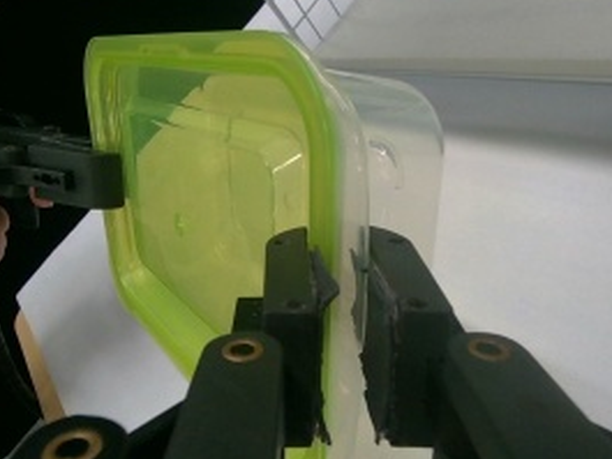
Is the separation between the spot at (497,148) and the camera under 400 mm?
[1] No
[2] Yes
[2]

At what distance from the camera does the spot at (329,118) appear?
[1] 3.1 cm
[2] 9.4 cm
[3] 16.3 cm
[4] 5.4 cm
[2]

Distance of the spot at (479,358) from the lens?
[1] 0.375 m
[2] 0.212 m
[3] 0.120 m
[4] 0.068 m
[4]

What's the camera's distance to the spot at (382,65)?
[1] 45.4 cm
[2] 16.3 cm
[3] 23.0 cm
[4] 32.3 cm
[4]

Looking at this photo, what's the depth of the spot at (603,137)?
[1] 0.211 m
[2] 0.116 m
[1]

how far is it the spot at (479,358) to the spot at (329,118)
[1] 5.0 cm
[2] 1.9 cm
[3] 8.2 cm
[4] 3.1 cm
[1]

